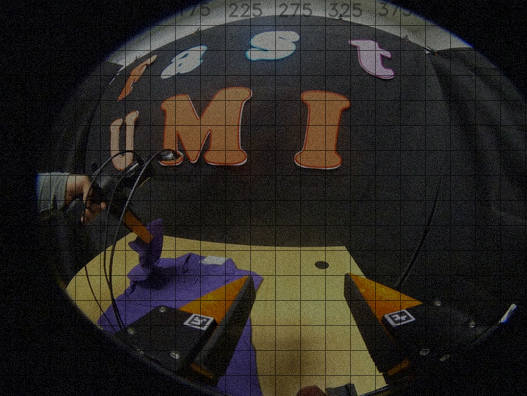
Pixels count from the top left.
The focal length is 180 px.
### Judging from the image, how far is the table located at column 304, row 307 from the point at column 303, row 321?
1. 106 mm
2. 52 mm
2.

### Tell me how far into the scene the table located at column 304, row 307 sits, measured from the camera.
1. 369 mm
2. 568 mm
1.

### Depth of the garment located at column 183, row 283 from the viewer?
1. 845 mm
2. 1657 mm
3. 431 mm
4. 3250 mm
3.

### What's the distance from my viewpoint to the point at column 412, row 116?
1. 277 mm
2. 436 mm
2.

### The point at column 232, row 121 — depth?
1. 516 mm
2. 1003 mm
1.

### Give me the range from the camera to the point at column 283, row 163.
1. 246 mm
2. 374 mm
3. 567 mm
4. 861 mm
3.

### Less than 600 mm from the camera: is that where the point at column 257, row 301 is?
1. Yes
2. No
1.

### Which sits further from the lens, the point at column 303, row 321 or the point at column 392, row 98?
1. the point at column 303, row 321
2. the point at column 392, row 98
2.

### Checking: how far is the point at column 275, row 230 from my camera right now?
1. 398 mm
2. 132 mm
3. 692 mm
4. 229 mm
3.

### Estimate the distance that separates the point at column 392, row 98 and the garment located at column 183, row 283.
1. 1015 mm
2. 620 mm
1.

